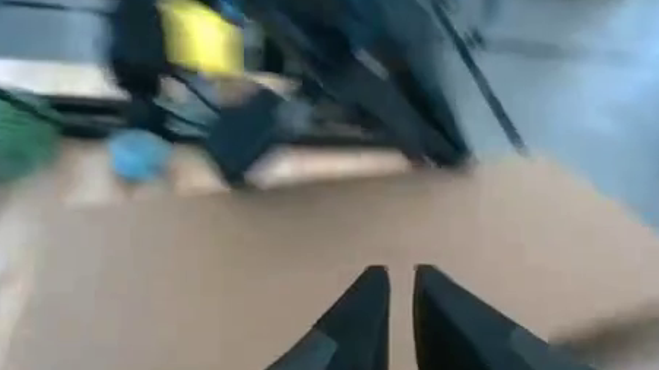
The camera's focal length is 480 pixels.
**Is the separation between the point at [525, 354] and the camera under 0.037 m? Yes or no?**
no

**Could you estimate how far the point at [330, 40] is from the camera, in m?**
0.232 m

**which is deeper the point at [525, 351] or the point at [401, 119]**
the point at [401, 119]

